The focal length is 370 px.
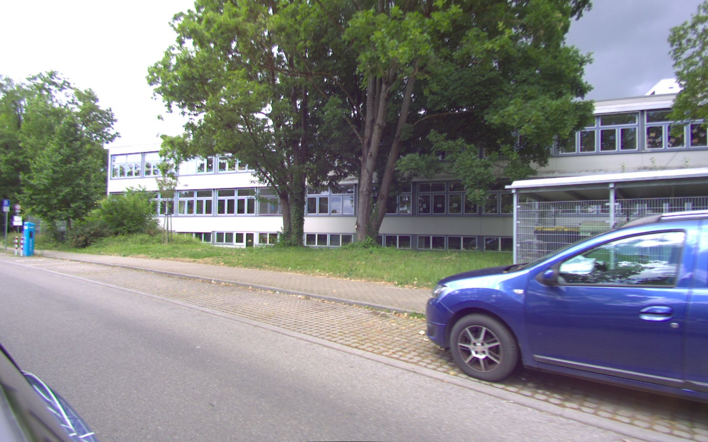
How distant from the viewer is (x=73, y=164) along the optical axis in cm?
2313

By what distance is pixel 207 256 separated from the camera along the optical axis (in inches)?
613

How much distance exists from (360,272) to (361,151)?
10.3 metres

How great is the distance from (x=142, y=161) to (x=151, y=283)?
32993 millimetres

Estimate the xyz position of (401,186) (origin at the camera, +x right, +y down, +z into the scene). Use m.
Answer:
(2.80, -1.69, 19.35)

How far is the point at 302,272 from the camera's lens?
35.9 ft

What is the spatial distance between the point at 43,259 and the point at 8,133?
115ft

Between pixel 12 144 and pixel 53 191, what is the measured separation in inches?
1271

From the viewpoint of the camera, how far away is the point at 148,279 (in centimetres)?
1053

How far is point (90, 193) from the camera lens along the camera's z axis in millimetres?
23205

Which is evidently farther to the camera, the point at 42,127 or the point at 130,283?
the point at 42,127

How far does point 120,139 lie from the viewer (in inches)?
1923

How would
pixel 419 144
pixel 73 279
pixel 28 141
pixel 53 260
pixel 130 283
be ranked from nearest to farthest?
pixel 130 283 → pixel 73 279 → pixel 53 260 → pixel 419 144 → pixel 28 141

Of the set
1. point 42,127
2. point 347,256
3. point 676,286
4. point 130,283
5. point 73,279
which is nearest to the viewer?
point 676,286

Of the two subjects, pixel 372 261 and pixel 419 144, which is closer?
pixel 372 261

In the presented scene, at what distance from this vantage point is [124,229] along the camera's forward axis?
83.3ft

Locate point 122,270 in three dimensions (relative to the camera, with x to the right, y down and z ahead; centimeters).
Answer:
(-787, 173, 1279)

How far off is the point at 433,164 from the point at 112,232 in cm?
2109

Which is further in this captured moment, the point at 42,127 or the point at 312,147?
the point at 42,127

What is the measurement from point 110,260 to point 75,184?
1035 centimetres

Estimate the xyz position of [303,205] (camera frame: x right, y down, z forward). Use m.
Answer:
(-2.45, -0.75, 20.05)

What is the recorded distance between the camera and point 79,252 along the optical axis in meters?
21.0

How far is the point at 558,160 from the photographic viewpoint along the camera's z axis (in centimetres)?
2409
